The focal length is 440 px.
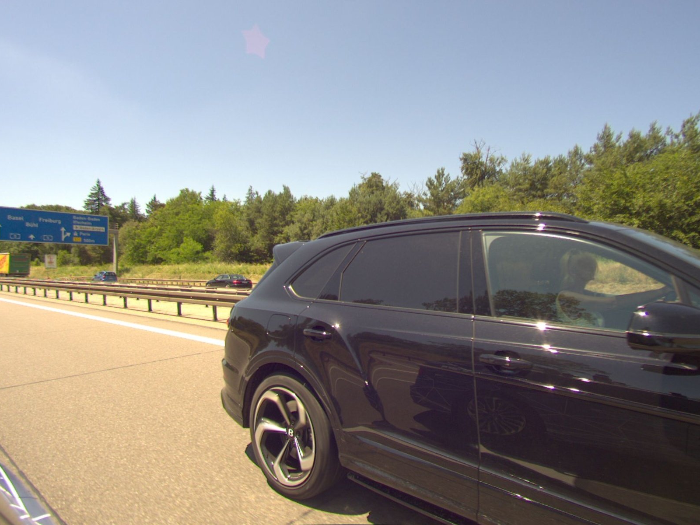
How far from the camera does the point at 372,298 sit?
3.35 metres

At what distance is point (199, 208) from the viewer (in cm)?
7572

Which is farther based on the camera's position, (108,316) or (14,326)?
(108,316)

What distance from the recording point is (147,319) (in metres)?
12.1

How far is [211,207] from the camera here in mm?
75829

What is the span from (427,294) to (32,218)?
73291 mm

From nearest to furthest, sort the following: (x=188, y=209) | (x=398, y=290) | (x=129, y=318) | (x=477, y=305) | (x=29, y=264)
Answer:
1. (x=477, y=305)
2. (x=398, y=290)
3. (x=129, y=318)
4. (x=29, y=264)
5. (x=188, y=209)

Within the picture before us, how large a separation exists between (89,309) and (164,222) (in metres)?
69.2

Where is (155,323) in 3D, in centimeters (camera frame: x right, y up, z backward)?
(-490, -150, -1111)

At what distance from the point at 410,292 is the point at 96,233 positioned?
74731 mm

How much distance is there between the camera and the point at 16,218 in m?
59.7

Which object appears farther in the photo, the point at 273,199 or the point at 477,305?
the point at 273,199

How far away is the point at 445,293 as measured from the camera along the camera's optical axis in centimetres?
382

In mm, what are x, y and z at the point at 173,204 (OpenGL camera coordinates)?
(-31489, 9999, -78170)

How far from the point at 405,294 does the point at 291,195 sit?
67.5 metres

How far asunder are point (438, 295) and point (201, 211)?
77.0m

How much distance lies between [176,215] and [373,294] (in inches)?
3230

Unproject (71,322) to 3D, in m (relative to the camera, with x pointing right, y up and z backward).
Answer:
(-7.28, -1.53, -11.49)

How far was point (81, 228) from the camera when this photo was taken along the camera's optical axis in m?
65.7

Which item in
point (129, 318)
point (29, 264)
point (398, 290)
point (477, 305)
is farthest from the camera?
point (29, 264)

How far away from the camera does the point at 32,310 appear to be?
590 inches

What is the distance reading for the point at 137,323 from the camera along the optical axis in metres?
11.2

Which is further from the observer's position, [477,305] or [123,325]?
[123,325]
